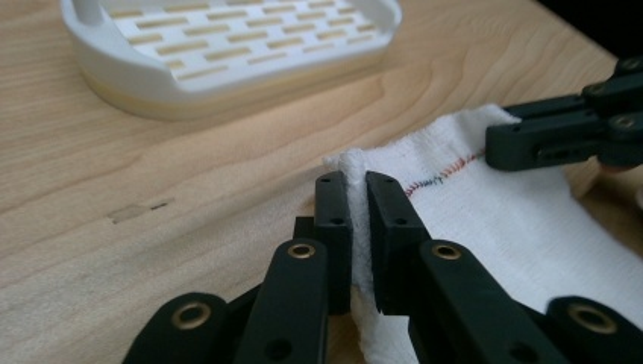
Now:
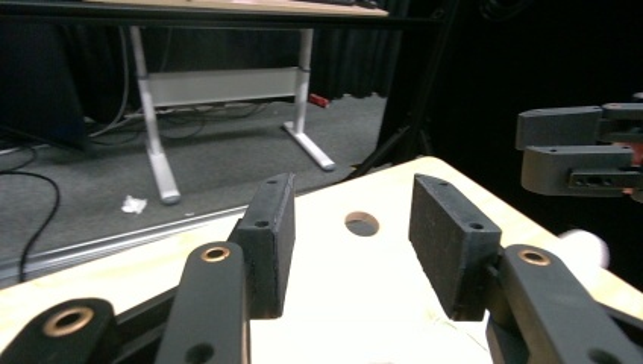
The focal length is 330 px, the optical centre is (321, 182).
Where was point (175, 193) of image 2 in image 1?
out of view
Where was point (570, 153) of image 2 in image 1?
moved
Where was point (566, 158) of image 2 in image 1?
moved
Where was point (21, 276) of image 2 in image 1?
out of view
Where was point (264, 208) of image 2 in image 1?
on the gripper
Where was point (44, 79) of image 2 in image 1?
out of view
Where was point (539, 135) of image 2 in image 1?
moved
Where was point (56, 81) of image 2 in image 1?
out of view
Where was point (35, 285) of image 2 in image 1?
out of view
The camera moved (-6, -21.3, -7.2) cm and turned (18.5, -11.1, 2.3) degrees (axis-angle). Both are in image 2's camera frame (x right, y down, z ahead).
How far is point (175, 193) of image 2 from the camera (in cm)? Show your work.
Match in image 1: out of view, so can't triangulate
Estimated depth ≈ 128.9 cm
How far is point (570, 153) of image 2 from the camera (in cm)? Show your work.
Match in image 1: it moved, so can't triangulate
Estimated depth ≈ 15.8 cm
